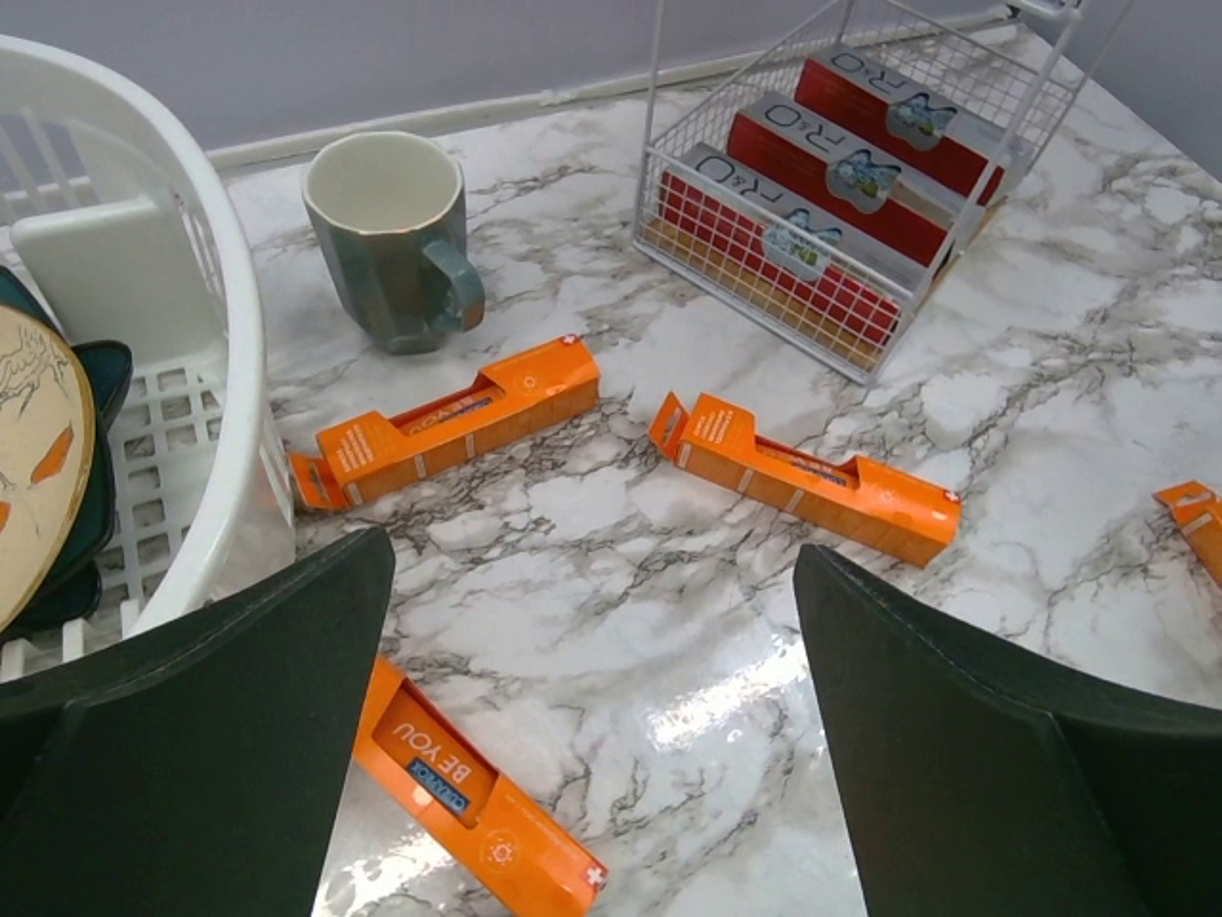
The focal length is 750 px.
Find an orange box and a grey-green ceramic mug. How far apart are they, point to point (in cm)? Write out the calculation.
Orange box: at (478, 812), depth ≈ 31.6 cm
Grey-green ceramic mug: at (384, 195), depth ≈ 42.0 cm
Gap in the image plane ≈ 30.8 cm
Depth gap = 42.0 - 31.6 = 10.4 cm
Straight-line distance = √(gap in the image plane² + depth gap²) = √(30.8² + 10.4²) = 32.5 cm
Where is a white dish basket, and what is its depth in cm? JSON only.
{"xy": [121, 230], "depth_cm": 38.0}
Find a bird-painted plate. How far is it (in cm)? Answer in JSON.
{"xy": [48, 415], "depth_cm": 34.2}
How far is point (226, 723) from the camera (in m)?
0.089
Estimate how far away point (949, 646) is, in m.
0.091
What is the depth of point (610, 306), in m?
0.512
